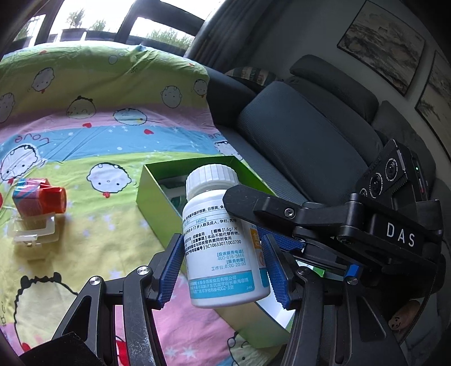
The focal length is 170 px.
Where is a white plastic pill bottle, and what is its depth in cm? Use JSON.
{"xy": [222, 239], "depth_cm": 9.3}
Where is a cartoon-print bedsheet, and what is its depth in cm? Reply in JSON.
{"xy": [84, 141], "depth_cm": 26.2}
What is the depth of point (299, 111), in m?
0.673
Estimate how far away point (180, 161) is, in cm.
25.2
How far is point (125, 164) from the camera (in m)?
0.283
